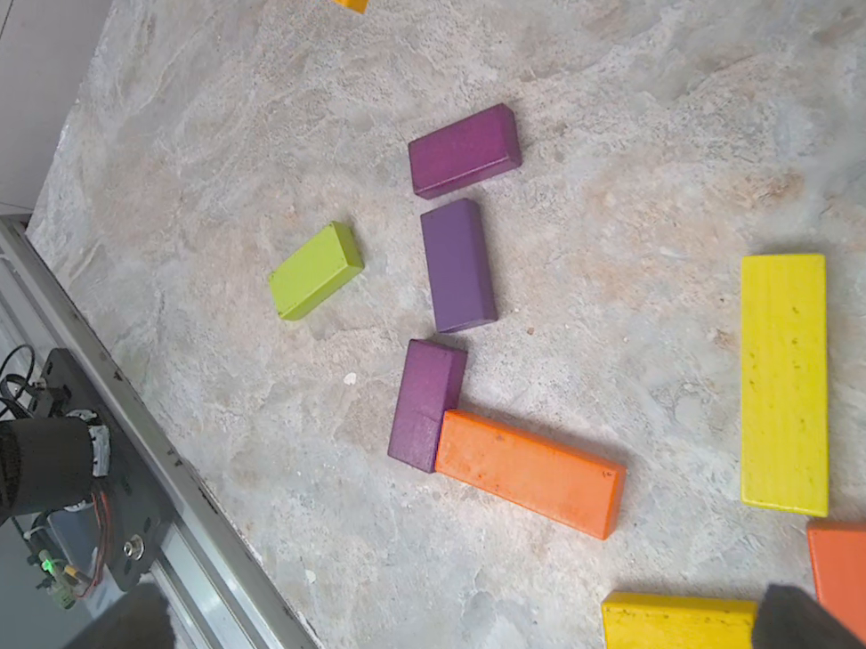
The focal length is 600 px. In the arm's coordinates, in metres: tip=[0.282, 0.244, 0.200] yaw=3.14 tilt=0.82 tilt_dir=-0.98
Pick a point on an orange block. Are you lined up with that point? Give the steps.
Orange block: at (544, 475)
Spot straight below the gripper: (692, 474)
Offset right in the image ~ -0.062 m
Offset up in the image ~ -0.003 m
Image right, in the arm's axes = (cos(yaw), sin(yaw)) = (cos(3.14), sin(3.14)) = (-1.000, 0.002)
Image up, in the arm's axes = (-sin(yaw), cos(yaw)) = (-0.002, -1.000)
Move = offset right * image right + offset up * image up = -0.062 * (-1.000, 0.002) + (-0.003) * (-0.002, -1.000) = (0.062, 0.003) m
New position = tip + move = (0.282, 0.244) + (0.062, 0.003) = (0.344, 0.247) m
Length of the move = sqrt(0.062**2 + 0.003**2) = 0.062 m
Lined up (within 0.02 m)? 0.062 >= 0.02, so no
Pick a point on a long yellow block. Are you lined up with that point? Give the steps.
Long yellow block: at (675, 639)
Spot straight below the gripper: (692, 474)
Offset right in the image ~ -0.008 m
Offset up in the image ~ -0.058 m
Image right, in the arm's axes = (cos(yaw), sin(yaw)) = (cos(3.14), sin(3.14)) = (-1.000, 0.002)
Image up, in the arm's axes = (-sin(yaw), cos(yaw)) = (-0.002, -1.000)
Move = offset right * image right + offset up * image up = -0.008 * (-1.000, 0.002) + (-0.058) * (-0.002, -1.000) = (0.008, 0.058) m
New position = tip + move = (0.282, 0.244) + (0.008, 0.058) = (0.290, 0.302) m
Length of the move = sqrt(0.008**2 + 0.058**2) = 0.059 m
Lined up (within 0.02 m)? 0.059 >= 0.02, so no
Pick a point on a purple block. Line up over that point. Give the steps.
Purple block: at (461, 153)
Spot straight below the gripper: (692, 474)
Offset right in the image ~ -0.104 m
Offset up in the image ~ 0.148 m
Image right, in the arm's axes = (cos(yaw), sin(yaw)) = (cos(3.14), sin(3.14)) = (-1.000, 0.002)
Image up, in the arm's axes = (-sin(yaw), cos(yaw)) = (-0.002, -1.000)
Move = offset right * image right + offset up * image up = -0.104 * (-1.000, 0.002) + 0.148 * (-0.002, -1.000) = (0.104, -0.148) m
New position = tip + move = (0.282, 0.244) + (0.104, -0.148) = (0.386, 0.096) m
Length of the move = sqrt(0.104**2 + (-0.148)**2) = 0.181 m
Lined up before moving (within 0.02 m)? 0.181 >= 0.02, so no
